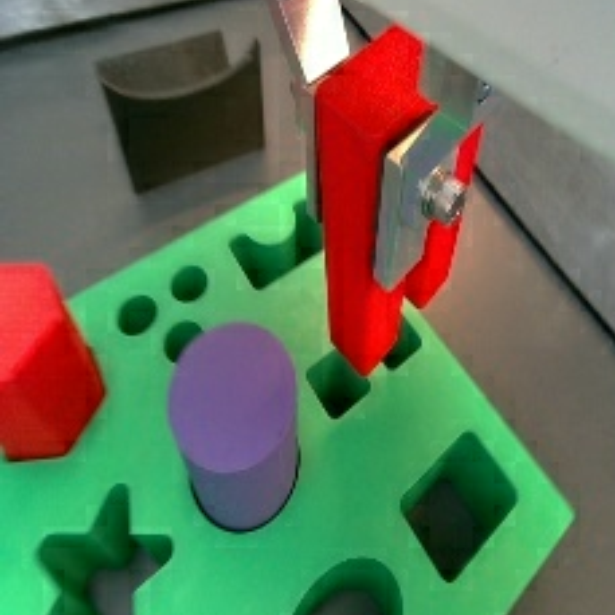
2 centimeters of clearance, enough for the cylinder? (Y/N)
N.
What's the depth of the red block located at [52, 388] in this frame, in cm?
18 centimeters.
